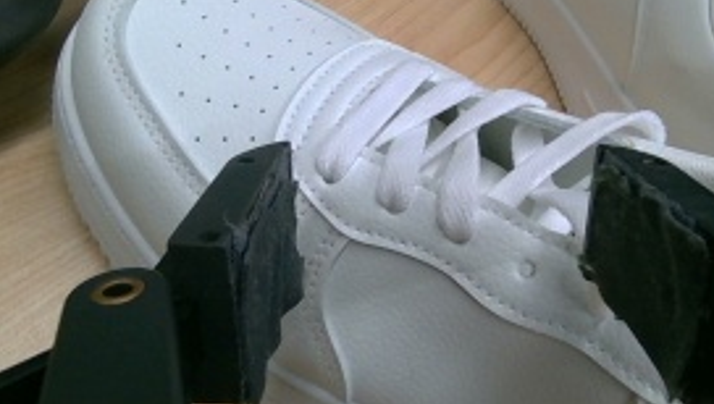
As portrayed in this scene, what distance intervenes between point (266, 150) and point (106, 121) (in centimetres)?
7.0

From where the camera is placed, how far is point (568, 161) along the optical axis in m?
0.12

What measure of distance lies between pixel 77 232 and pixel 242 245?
0.12m

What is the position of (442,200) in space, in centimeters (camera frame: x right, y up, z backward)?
(1.9, 0.0, -12.6)

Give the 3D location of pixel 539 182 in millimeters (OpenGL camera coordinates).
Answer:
(41, 4, -125)

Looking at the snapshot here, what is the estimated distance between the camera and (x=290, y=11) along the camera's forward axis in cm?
16.6

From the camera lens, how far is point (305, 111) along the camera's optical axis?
14.3cm

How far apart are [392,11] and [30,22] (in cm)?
15.5

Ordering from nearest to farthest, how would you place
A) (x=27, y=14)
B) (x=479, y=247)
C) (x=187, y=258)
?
1. (x=187, y=258)
2. (x=479, y=247)
3. (x=27, y=14)

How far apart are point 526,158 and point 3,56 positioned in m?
0.15

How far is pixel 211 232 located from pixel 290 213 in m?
0.03

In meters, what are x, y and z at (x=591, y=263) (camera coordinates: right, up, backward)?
(0.040, -0.011, -0.096)

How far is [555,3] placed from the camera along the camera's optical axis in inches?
10.35

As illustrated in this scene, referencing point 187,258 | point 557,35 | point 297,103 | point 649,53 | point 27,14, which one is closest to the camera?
point 187,258

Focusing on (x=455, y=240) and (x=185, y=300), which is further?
(x=455, y=240)

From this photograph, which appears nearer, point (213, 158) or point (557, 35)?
point (213, 158)

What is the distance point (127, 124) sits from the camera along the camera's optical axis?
145 millimetres

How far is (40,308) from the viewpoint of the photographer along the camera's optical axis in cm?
16.3

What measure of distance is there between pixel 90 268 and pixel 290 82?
0.08 meters

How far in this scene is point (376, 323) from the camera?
134 mm

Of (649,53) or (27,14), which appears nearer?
(27,14)

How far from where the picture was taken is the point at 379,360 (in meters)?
0.14

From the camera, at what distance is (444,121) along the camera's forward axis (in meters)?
0.14
